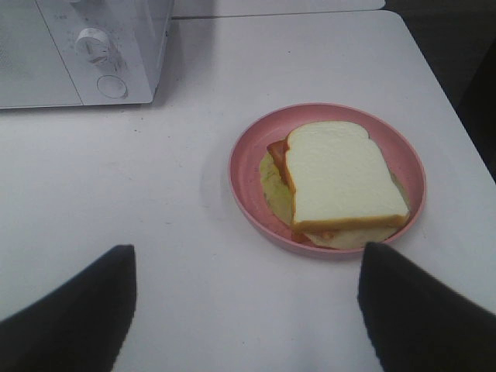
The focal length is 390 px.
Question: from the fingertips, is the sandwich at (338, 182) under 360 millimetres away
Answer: Yes.

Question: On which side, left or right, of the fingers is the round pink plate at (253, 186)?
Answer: right

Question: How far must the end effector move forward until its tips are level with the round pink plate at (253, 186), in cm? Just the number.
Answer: 30

